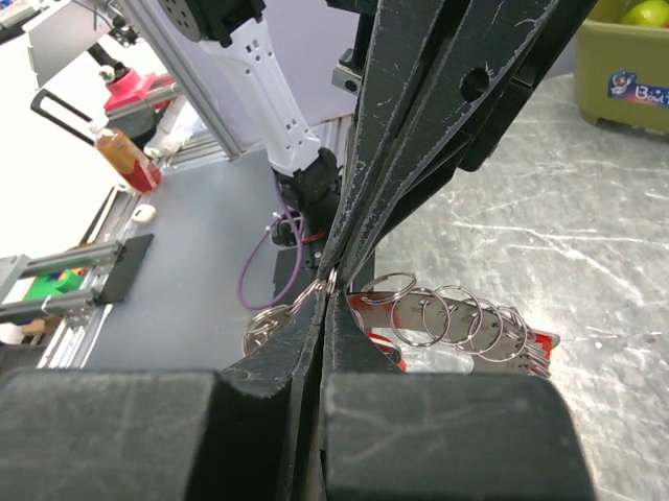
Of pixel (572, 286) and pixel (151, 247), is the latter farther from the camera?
Yep
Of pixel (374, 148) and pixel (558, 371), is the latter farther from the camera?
Yep
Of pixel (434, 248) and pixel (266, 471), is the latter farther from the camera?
Nope
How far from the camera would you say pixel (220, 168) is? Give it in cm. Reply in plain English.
The distance from the camera to pixel (220, 168) comes out to 92.1 cm.
